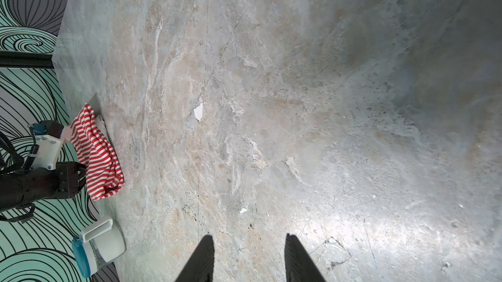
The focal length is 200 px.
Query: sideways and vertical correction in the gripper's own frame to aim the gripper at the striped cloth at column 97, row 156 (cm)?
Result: left by 30.2 cm, then down by 13.1 cm
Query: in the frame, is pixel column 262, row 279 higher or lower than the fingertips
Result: lower
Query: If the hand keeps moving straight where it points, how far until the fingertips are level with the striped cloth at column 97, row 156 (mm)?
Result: 279 mm
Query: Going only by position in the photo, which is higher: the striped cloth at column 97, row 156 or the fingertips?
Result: the striped cloth at column 97, row 156
